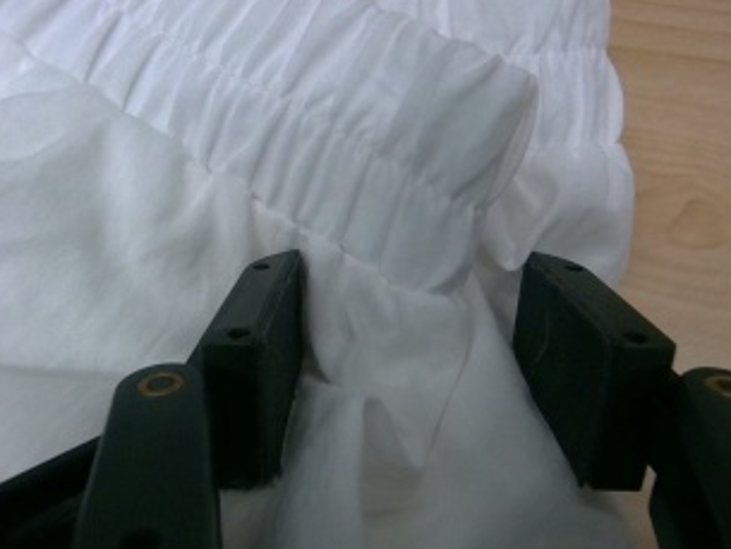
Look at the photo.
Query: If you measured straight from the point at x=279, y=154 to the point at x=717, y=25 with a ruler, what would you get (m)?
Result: ~0.130 metres
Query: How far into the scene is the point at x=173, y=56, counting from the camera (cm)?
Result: Somewhere near 15.3 centimetres.
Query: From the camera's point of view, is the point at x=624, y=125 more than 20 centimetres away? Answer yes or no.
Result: no
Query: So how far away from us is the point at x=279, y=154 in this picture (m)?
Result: Looks like 0.128 metres.
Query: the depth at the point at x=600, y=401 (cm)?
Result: It's roughly 7.1 centimetres from the lens.
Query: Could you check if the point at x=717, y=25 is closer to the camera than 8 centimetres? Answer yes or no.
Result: no
